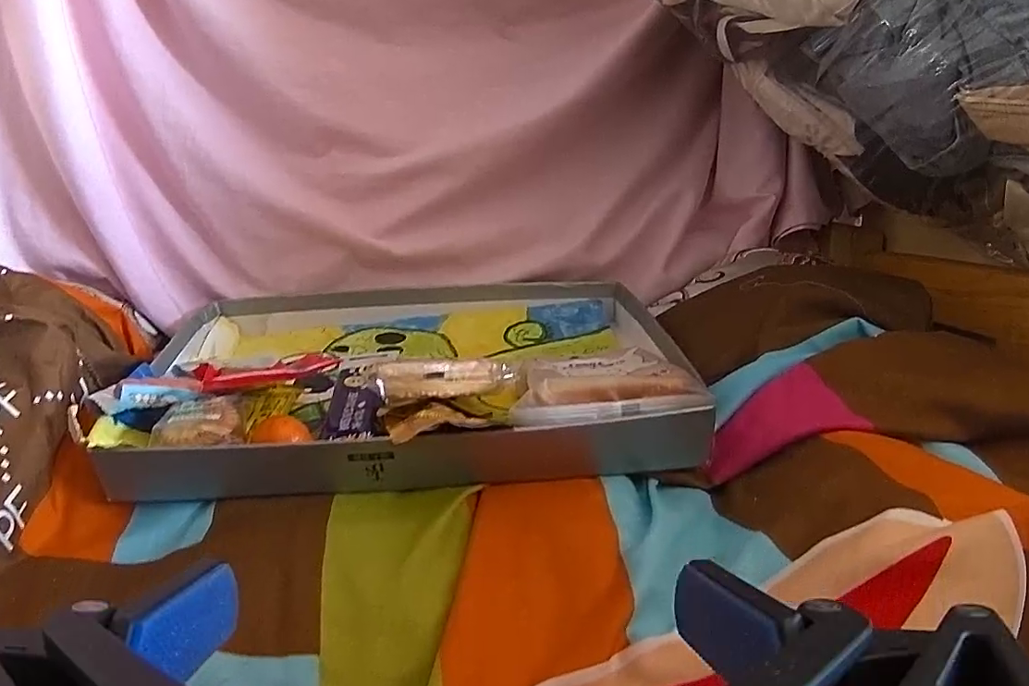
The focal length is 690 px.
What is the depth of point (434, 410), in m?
0.353
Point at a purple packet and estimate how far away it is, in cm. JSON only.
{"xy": [353, 415], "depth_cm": 41.1}
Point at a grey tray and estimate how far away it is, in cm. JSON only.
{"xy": [376, 466], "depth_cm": 34.7}
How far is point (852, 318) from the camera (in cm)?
37.6
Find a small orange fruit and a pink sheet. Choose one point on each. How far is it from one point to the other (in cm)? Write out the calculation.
Small orange fruit: at (281, 431), depth ≈ 35.4 cm
Pink sheet: at (312, 82), depth ≈ 54.3 cm
Difference across the image ≈ 29.3 cm
Depth difference = 54.3 − 35.4 = 18.9 cm
Straight-line distance = √(difference across the image² + depth difference²) = √(29.3² + 18.9²) = 34.9 cm
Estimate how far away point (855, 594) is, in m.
0.225
